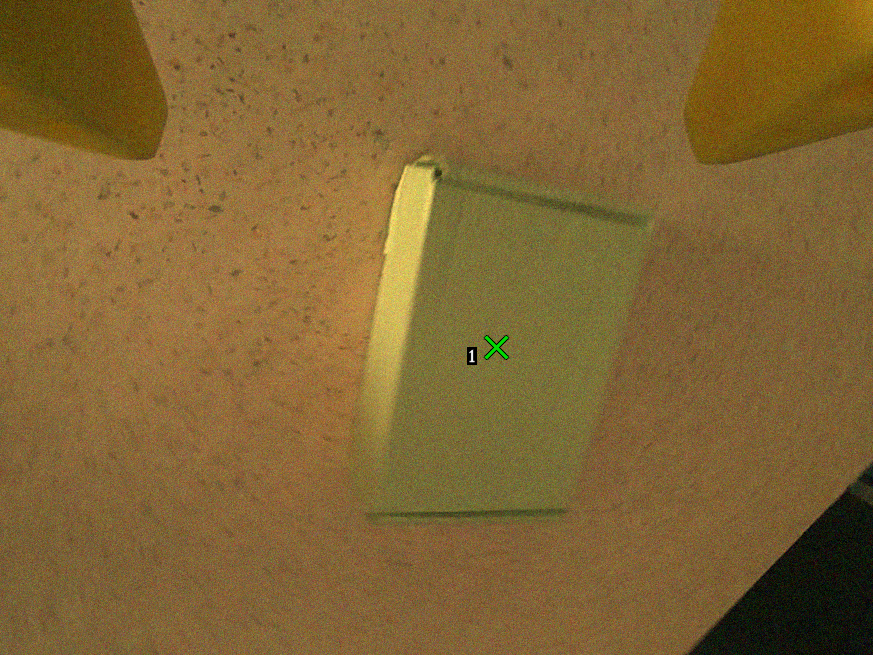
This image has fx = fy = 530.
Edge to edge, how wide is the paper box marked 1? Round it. 11cm.
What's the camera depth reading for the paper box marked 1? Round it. 22cm.
